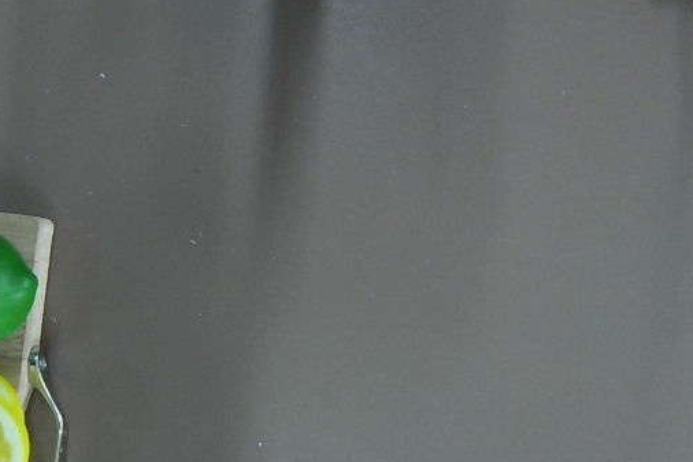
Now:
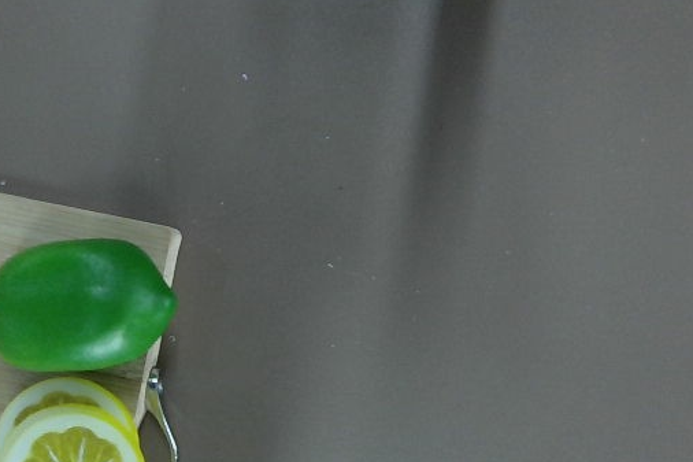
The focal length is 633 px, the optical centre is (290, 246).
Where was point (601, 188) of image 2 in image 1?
[432, 152]
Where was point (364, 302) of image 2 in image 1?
[227, 272]
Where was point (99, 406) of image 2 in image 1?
out of view
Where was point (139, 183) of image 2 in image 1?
[12, 179]
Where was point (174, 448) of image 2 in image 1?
[60, 419]
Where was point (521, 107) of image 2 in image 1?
[355, 85]
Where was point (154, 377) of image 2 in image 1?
[35, 355]
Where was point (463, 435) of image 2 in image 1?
[324, 384]
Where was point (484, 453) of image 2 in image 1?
[344, 399]
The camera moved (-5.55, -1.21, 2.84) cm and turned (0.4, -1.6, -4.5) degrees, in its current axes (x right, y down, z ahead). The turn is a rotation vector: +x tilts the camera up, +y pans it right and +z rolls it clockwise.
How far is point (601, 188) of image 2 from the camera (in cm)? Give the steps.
Match in image 1: (432, 152)
Lens distortion: small
With the camera's turn undone = (432, 152) rotated by (-0.4, 1.6, 4.5) degrees = (457, 168)
Disparity in x = 457 - 601 = -144 px
Pixels from centre = 457 - 290 = 167 px
Depth = (focal length · move right - pixels from centre · move ahead) / disparity = (633 · (-5.55) - 167 · 2.84) / (-144) = (-3513.15 - 474.28) / (-144) = -3987.43 / (-144) = 27.7 cm
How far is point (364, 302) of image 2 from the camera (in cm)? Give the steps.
Match in image 1: (227, 272)
Lens distortion: small
With the camera's turn undone = (227, 272) rotated by (-0.4, 1.6, 4.5) degrees = (243, 272)
Disparity in x = 243 - 364 = -121 px
Pixels from centre = 243 - 290 = -47 px
Depth = (focal length · move right - pixels from centre · move ahead) / disparity = (633 · (-5.55) - (-47) · 2.84) / (-121) = (-3513.15 - (-133.48)) / (-121) = -3379.67 / (-121) = 27.9 cm
